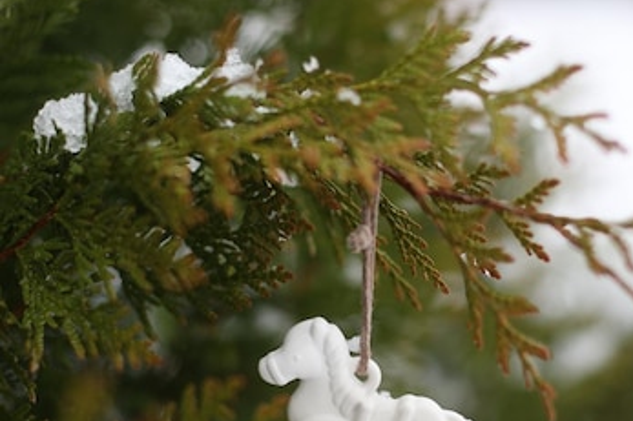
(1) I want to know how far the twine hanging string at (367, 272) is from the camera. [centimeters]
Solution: 41.4 centimeters or so.
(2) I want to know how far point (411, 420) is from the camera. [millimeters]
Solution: Roughly 420 millimeters from the viewpoint.
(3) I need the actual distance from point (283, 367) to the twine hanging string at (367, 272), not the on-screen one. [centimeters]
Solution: 3.0 centimeters or so.
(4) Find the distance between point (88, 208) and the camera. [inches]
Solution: About 15.8 inches.
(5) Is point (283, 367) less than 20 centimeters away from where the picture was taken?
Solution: No.
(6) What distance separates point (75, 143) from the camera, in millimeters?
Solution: 411 millimeters or so.
